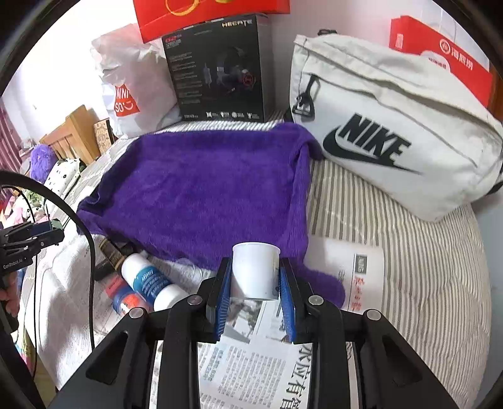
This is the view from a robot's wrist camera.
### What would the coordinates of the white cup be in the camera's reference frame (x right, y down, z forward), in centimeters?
[0.0, 2.5, 10.1]

